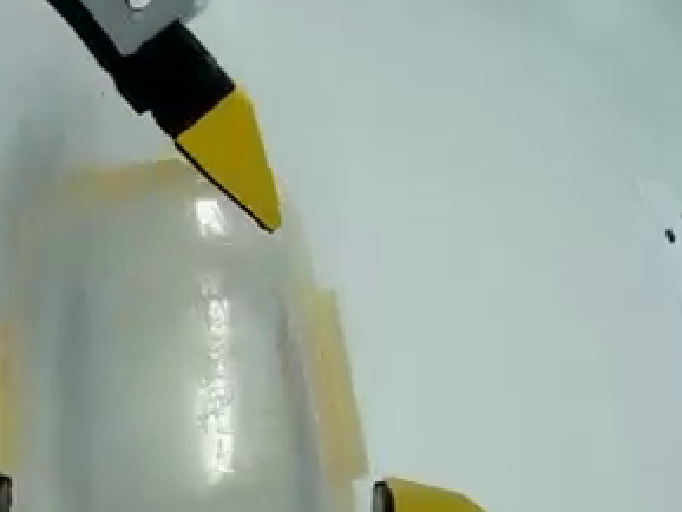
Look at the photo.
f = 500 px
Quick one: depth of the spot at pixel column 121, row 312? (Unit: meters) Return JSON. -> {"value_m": 0.220}
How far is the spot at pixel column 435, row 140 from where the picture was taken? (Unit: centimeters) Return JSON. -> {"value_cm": 30.8}
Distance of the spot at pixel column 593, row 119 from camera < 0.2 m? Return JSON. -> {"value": false}
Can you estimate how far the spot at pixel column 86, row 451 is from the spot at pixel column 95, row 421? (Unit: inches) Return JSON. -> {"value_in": 0.6}
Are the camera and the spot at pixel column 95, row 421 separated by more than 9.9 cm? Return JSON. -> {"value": true}
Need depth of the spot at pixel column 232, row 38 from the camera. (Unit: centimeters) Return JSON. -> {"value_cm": 32.4}
